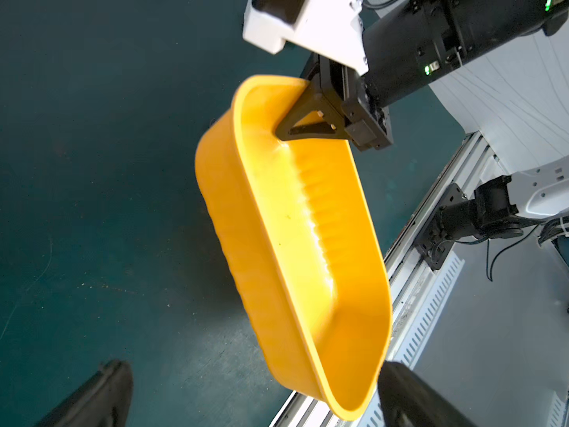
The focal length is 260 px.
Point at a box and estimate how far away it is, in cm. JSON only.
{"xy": [290, 245], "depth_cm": 28.1}
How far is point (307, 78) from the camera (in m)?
0.233
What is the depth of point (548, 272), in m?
0.631
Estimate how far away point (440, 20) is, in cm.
17.3
